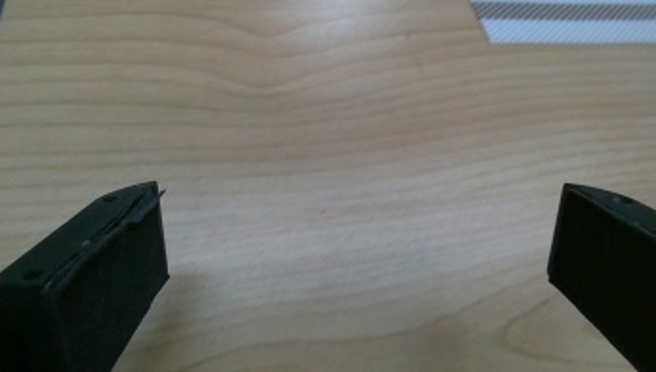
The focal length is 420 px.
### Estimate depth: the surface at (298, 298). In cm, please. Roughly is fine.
Approximately 11 cm.

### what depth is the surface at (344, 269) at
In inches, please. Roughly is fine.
It's 5 in away.

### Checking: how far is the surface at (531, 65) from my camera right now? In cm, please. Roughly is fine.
I'd say 17 cm.

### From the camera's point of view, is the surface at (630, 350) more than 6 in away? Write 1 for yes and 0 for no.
0

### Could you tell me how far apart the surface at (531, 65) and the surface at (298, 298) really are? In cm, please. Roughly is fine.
~13 cm

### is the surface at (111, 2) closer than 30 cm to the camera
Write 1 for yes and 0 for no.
1

